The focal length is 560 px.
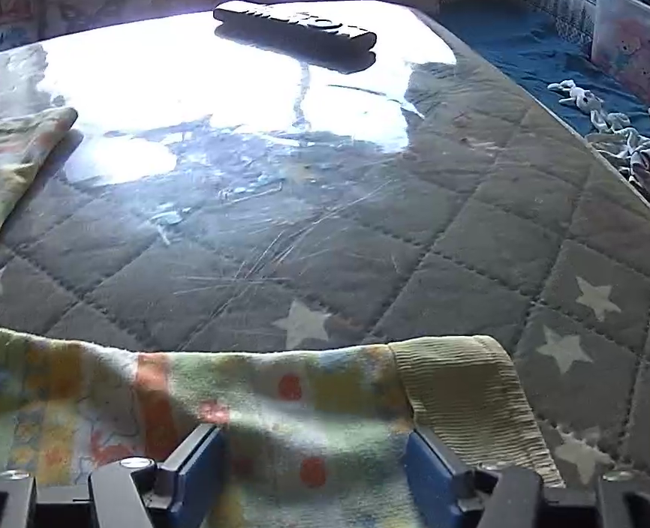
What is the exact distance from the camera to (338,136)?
1.029ft

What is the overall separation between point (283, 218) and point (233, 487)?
14.2cm

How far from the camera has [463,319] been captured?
0.679ft

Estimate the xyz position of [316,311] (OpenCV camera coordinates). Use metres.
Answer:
(-0.003, 0.018, 0.207)

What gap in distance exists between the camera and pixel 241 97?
351 mm

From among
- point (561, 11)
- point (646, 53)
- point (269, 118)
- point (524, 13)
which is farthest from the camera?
point (524, 13)

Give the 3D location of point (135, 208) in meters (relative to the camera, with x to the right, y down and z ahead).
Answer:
(-0.091, -0.028, 0.256)

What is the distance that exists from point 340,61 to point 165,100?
139 mm

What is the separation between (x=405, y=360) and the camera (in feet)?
0.531

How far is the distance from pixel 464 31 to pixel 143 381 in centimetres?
156.4

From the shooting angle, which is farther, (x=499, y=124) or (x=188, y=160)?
(x=499, y=124)

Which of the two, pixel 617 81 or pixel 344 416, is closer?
pixel 344 416

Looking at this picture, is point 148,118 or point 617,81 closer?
point 148,118

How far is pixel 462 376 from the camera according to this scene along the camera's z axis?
160 mm

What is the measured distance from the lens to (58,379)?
17.0cm

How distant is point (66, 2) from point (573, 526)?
70.24 inches

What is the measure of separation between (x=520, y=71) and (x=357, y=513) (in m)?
1.329

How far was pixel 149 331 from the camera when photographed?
0.196 m

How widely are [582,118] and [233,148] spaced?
0.987 meters

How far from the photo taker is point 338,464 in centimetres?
13.8

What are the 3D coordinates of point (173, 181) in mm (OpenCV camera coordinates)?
(-77, -42, 273)

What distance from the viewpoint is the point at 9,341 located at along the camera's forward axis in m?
0.176

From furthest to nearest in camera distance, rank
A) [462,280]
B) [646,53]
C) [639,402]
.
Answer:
[646,53] > [462,280] > [639,402]
